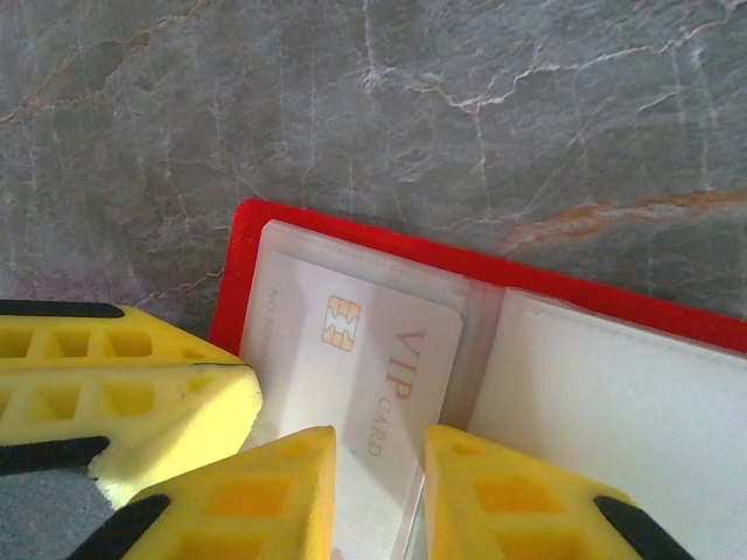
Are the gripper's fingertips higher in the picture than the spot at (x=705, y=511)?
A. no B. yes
B
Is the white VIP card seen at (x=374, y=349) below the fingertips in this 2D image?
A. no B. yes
A
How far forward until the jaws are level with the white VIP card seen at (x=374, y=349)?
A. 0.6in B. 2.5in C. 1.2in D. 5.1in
A
